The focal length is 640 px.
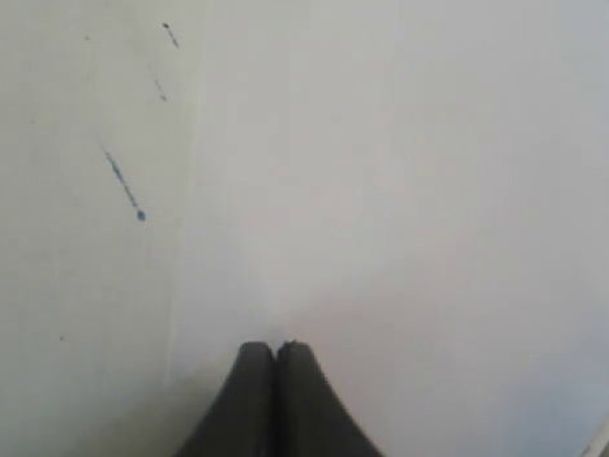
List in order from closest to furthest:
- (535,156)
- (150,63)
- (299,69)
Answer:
1. (150,63)
2. (299,69)
3. (535,156)

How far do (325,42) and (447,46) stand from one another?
5.1 centimetres

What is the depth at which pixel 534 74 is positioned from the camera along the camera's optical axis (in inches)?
8.73

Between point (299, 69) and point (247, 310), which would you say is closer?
point (247, 310)

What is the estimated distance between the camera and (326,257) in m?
0.142

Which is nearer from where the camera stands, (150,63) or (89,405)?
(89,405)

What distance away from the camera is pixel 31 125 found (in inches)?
4.18

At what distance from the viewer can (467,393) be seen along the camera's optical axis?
165 mm

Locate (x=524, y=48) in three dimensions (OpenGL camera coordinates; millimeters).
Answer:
(74, 61, -222)

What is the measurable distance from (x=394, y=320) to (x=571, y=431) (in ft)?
0.259

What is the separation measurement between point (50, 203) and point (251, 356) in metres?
0.042

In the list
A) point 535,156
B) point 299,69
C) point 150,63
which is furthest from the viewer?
point 535,156

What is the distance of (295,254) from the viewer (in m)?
0.137

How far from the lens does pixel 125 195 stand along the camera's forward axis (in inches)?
4.50

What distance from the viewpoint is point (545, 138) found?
21.8cm

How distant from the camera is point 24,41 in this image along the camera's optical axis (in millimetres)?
109

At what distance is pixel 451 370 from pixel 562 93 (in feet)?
0.398

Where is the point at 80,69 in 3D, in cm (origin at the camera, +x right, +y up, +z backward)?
(-4.1, 2.9, -11.4)

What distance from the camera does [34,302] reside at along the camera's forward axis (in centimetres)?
10.0

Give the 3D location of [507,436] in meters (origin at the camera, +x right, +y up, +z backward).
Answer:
(0.053, -0.054, -0.173)

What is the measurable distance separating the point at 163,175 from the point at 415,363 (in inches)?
2.99

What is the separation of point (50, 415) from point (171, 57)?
7.1 centimetres

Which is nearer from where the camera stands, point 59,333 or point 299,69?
point 59,333
